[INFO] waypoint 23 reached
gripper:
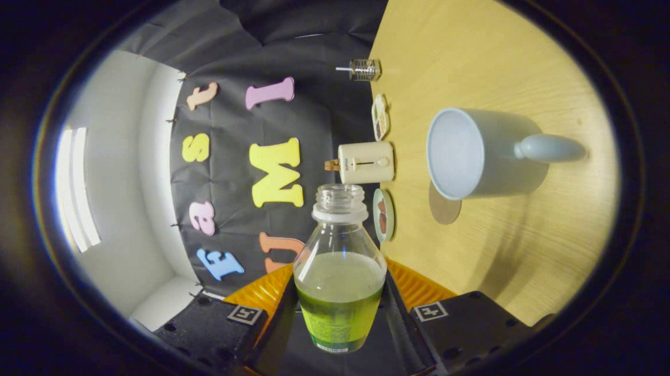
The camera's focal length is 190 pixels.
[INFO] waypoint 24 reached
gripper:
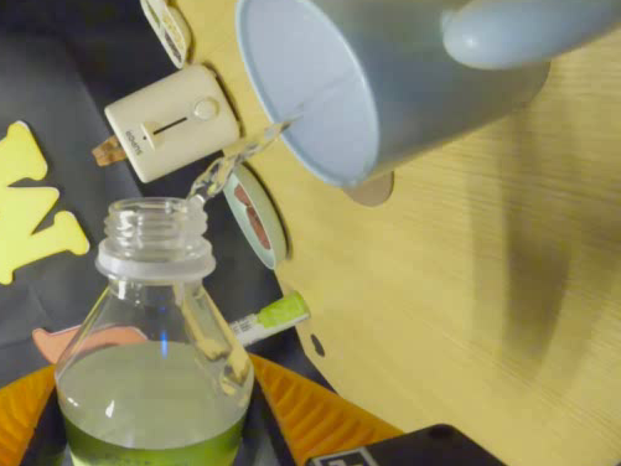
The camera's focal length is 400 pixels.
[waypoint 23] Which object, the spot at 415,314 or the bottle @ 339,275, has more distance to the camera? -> bottle @ 339,275
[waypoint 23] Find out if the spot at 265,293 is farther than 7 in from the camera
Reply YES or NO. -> NO
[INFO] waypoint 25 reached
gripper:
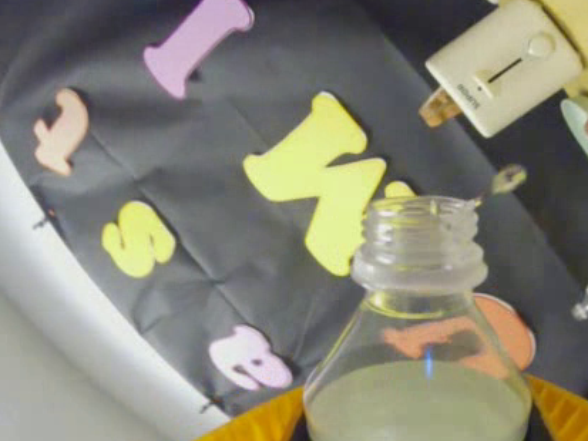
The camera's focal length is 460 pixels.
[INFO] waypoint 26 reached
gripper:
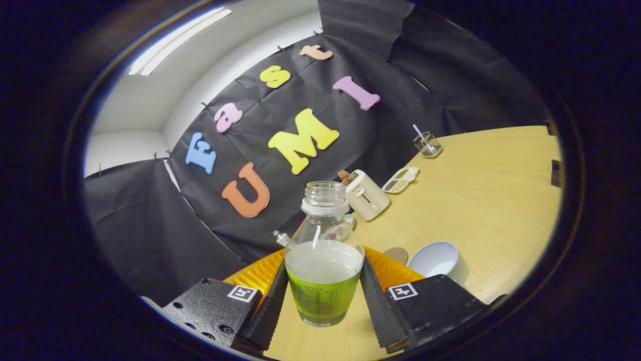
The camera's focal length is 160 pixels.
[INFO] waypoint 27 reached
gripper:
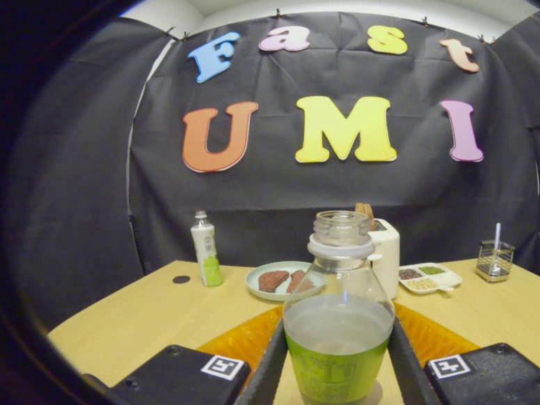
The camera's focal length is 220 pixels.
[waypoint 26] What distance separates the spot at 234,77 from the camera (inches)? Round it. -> 34
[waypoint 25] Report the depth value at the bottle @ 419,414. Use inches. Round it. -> 4
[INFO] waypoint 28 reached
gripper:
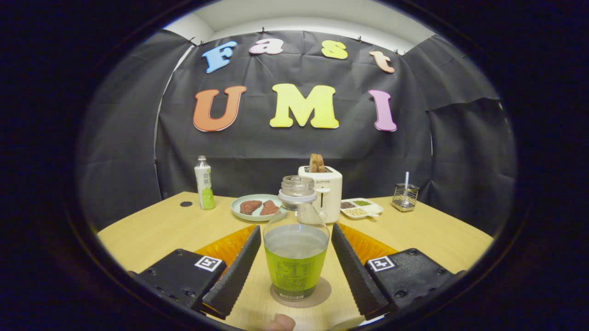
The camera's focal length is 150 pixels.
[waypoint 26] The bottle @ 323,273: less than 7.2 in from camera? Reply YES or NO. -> YES
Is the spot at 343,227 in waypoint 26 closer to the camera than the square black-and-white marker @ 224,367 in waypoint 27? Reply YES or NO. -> NO
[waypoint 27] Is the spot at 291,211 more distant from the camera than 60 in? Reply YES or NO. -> NO
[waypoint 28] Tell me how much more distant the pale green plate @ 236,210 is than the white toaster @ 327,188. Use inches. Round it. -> 3
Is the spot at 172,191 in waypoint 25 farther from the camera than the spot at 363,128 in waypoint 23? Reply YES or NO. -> YES
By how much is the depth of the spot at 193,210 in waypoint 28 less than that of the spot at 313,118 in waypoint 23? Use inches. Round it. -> 16
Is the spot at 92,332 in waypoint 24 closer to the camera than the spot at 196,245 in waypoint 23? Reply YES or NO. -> YES
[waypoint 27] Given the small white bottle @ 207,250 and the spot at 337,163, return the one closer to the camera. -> small white bottle @ 207,250
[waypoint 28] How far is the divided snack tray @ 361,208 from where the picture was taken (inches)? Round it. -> 19
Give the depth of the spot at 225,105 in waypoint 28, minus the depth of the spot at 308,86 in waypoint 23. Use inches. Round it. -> -5
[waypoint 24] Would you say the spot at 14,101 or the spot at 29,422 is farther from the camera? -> spot at 14,101
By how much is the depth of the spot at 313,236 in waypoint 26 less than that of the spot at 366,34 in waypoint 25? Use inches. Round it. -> 26
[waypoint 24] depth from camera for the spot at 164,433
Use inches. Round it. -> 4
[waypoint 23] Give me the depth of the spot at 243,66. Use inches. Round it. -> 31
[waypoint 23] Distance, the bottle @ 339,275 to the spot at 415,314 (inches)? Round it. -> 2
